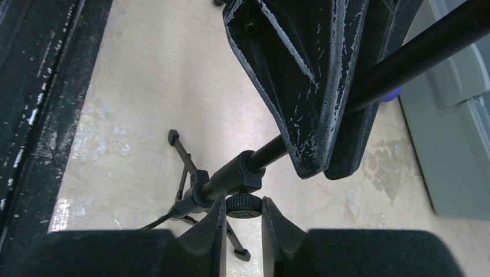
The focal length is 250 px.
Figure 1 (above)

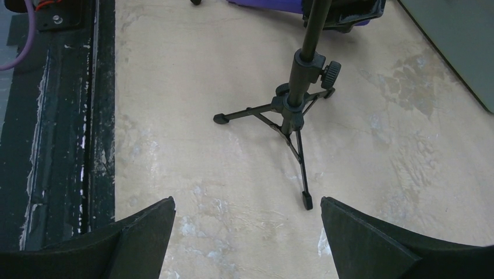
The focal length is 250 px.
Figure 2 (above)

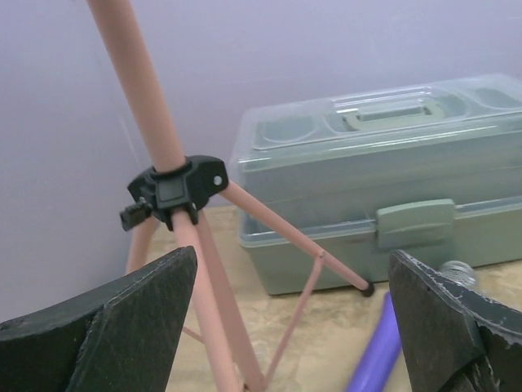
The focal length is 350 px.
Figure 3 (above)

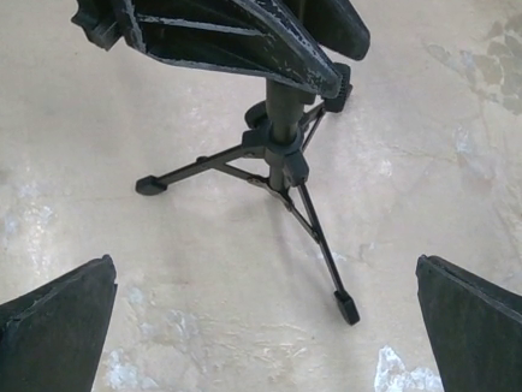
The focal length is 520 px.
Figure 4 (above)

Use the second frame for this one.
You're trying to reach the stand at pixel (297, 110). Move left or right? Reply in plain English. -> right
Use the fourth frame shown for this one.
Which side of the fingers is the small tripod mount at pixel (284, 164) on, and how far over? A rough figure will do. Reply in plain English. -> 0.01m to the right.
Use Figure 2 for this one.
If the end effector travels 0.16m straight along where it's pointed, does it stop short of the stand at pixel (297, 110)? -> No
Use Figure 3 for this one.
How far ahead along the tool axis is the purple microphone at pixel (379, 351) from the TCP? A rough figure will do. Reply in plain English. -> Approx. 0.04m.
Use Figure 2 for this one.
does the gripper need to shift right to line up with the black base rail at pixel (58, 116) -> No
